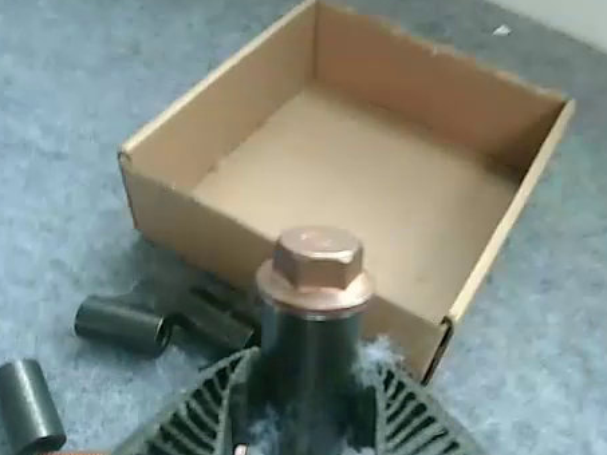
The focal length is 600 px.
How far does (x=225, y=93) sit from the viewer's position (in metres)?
0.292

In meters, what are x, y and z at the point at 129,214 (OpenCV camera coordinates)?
(-0.083, -0.006, 0.296)

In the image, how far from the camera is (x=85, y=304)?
24.6 cm

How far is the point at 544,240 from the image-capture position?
11.78 inches

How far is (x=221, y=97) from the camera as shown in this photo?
0.949 feet

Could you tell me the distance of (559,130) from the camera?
0.274m

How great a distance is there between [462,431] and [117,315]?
0.179 meters

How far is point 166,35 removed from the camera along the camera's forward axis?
0.390 m

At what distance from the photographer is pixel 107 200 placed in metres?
0.301

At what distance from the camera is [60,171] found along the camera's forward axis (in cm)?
31.1

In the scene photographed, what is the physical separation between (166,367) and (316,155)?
138 millimetres

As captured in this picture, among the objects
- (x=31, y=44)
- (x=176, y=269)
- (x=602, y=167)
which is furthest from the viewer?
(x=31, y=44)

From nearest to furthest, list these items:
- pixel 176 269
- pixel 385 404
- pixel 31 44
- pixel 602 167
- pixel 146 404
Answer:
pixel 385 404 → pixel 146 404 → pixel 176 269 → pixel 602 167 → pixel 31 44

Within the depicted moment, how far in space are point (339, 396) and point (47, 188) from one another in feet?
0.786

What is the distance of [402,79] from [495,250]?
140 millimetres

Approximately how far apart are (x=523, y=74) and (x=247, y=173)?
0.199 meters

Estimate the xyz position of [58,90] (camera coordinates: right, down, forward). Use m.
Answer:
(-0.136, -0.076, 0.351)

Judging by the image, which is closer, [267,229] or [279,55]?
[267,229]

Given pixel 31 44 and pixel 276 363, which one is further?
pixel 31 44

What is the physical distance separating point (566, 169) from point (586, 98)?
0.072 metres

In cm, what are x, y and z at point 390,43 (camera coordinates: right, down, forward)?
(4.6, -9.7, 32.1)

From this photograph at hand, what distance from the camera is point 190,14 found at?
1.336 feet

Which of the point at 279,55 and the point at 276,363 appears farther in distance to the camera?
the point at 279,55
